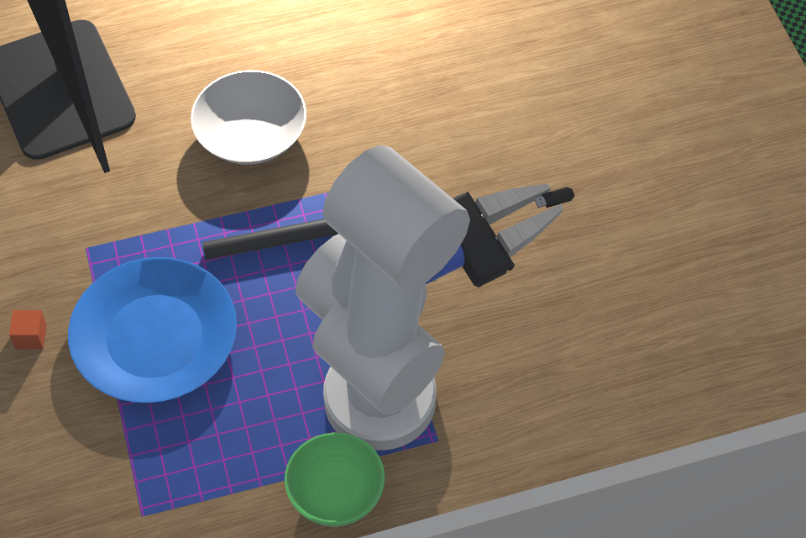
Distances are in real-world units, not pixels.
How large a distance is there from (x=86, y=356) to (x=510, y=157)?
655 millimetres

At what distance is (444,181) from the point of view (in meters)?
2.279

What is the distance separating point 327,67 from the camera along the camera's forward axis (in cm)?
238.9

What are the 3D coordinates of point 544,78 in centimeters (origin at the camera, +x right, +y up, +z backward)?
(20.7, 27.9, -237.7)

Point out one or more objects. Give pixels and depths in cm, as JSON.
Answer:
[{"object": "block", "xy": [28, 329], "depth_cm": 210.8}]

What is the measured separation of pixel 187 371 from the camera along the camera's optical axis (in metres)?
2.107

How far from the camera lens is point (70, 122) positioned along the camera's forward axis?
232.3 centimetres

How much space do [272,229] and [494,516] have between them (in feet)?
2.293

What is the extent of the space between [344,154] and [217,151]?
179 millimetres

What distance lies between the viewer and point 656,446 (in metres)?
2.058

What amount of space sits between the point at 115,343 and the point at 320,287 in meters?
0.336

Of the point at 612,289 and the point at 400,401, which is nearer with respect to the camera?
the point at 400,401

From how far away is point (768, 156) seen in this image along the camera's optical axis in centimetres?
230.0

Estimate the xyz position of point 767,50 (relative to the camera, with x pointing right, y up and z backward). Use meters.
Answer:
(0.541, 0.323, -2.404)

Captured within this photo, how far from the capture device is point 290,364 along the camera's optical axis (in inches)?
83.55

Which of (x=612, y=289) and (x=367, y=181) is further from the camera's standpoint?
(x=612, y=289)

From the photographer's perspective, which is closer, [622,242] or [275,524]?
[275,524]

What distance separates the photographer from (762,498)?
1820mm
